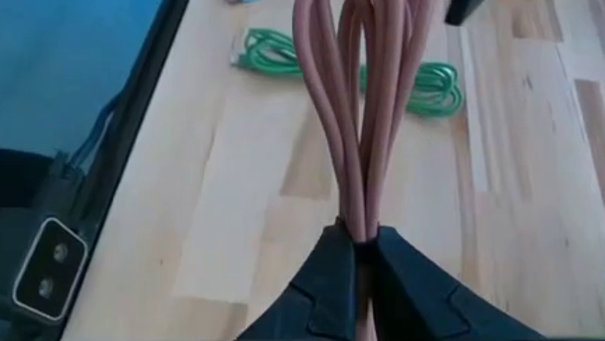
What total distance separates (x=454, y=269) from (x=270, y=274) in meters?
0.108

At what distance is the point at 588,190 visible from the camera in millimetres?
293

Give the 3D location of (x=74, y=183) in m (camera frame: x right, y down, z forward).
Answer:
(-0.127, 0.007, 0.257)

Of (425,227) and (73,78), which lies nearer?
(425,227)

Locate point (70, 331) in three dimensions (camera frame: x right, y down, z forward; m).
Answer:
(-0.121, 0.084, 0.241)

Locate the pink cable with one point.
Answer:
(359, 69)

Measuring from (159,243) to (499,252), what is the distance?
0.664 feet

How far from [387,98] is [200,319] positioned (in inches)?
7.66

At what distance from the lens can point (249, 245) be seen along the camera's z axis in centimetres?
26.7

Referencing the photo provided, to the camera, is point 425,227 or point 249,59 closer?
point 425,227

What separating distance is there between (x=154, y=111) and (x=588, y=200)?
0.298 metres

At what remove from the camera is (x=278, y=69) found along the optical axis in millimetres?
330

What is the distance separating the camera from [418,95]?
321 mm

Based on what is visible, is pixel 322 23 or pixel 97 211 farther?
pixel 97 211

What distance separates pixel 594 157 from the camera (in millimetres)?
306

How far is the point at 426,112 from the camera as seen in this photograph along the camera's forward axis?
0.319 m

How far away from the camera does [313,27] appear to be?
0.091 meters

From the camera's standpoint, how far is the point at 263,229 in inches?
10.74
